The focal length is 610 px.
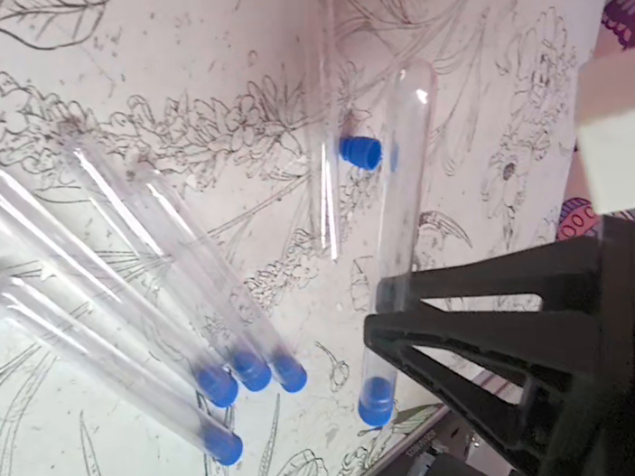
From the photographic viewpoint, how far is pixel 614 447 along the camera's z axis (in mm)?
181

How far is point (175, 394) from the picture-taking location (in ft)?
0.903

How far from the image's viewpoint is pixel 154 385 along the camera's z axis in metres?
0.264

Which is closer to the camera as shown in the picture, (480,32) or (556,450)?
(556,450)

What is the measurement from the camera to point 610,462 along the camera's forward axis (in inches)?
7.07

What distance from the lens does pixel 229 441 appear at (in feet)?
1.001

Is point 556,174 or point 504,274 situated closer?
point 504,274

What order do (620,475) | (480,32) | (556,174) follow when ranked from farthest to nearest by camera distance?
(556,174) > (480,32) > (620,475)

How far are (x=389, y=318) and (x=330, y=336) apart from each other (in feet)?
0.505

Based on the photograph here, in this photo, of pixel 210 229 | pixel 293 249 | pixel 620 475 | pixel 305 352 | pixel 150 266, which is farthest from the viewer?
pixel 305 352

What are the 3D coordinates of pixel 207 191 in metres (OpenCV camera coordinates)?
(-0.049, -0.019, 0.268)

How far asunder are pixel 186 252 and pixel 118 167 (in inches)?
1.87

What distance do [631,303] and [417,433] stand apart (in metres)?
0.352

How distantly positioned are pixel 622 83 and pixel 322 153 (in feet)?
0.612

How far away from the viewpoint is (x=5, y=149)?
0.642 ft

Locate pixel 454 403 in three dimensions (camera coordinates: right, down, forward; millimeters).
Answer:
(51, 58, 227)

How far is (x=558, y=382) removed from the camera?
18.7cm

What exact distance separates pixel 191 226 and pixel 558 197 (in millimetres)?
498

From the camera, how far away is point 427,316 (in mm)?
216

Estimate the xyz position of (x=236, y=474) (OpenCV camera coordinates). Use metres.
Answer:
(-0.046, 0.124, 0.338)

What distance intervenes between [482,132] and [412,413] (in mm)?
219

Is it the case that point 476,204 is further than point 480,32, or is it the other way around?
point 476,204

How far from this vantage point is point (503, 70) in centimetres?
46.6
